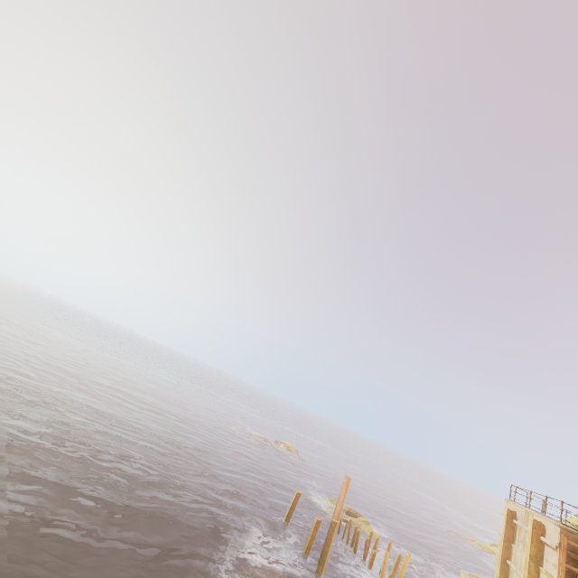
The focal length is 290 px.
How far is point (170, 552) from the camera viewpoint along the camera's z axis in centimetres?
1470

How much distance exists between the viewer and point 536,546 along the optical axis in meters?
14.4

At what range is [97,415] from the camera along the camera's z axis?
29.5m

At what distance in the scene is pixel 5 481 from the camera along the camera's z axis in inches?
569

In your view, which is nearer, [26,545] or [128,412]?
[26,545]

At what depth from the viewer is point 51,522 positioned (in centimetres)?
1321

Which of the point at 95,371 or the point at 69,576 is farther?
the point at 95,371

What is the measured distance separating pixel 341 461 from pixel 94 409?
66.8 meters

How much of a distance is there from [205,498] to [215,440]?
1981 cm

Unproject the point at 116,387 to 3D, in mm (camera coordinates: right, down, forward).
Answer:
(-27217, 15644, 45719)

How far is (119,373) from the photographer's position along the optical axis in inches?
2355

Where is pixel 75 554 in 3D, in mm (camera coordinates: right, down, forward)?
(-8909, 11094, 12055)

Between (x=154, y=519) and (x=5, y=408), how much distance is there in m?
15.5

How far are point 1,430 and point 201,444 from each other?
21.1 metres

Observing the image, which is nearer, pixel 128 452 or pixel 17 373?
pixel 128 452

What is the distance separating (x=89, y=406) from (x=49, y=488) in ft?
59.3

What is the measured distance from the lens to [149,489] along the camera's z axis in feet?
65.2

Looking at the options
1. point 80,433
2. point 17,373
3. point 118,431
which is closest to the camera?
point 80,433

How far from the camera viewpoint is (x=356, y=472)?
228ft

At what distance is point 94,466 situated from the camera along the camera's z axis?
1959cm

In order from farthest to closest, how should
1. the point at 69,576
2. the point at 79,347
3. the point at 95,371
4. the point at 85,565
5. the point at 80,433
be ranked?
the point at 79,347 → the point at 95,371 → the point at 80,433 → the point at 85,565 → the point at 69,576

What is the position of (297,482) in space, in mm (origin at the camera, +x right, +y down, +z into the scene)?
(1127, 25451, 37969)

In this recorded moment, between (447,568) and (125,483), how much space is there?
34625 millimetres
